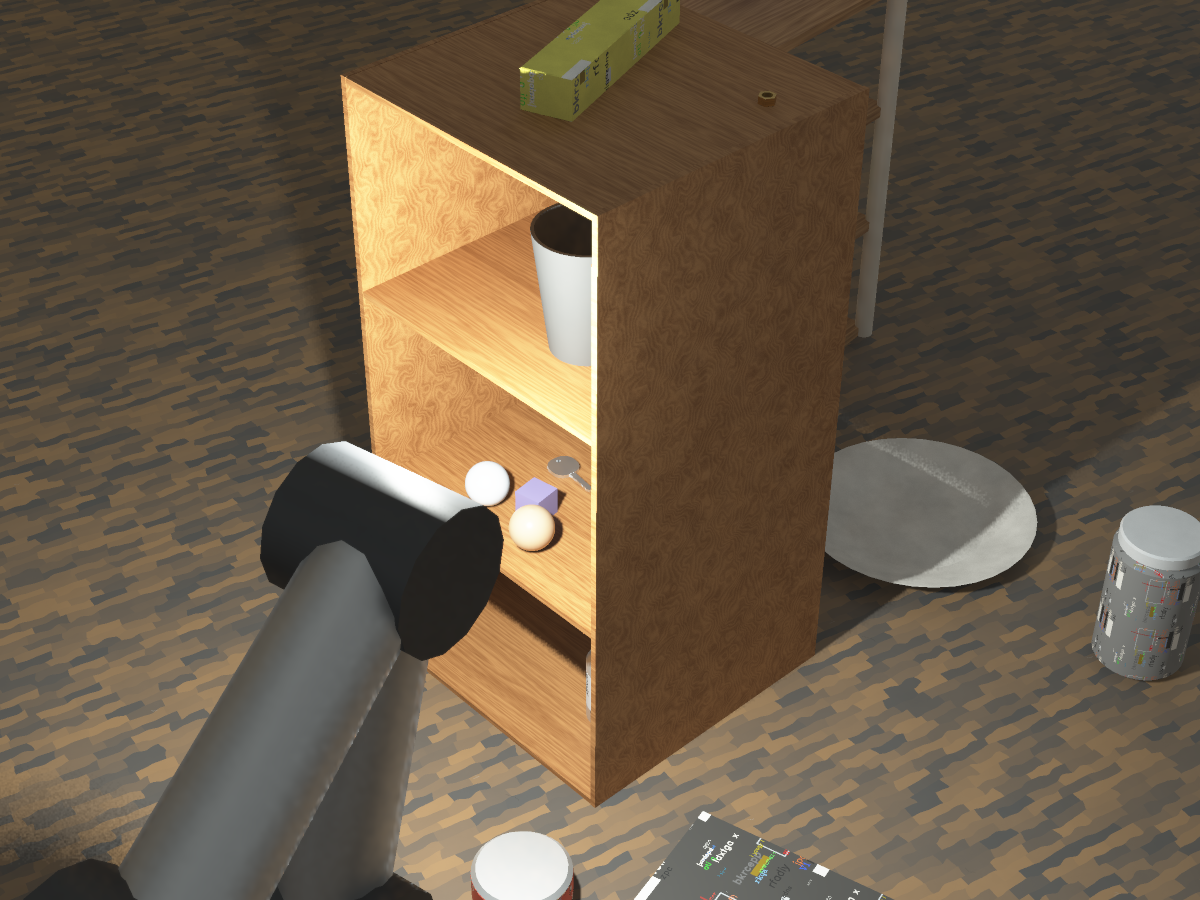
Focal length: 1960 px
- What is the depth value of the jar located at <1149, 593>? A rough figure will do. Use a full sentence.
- Along the camera's viewing axis, the jar located at <1149, 593> is 1.8 m out.
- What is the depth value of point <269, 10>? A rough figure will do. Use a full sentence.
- Along the camera's viewing axis, point <269, 10> is 3.0 m out.
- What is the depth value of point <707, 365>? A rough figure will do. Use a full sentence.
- Along the camera's viewing axis, point <707, 365> is 1.5 m out.
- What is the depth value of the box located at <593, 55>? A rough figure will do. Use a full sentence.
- Along the camera's viewing axis, the box located at <593, 55> is 1.5 m out.
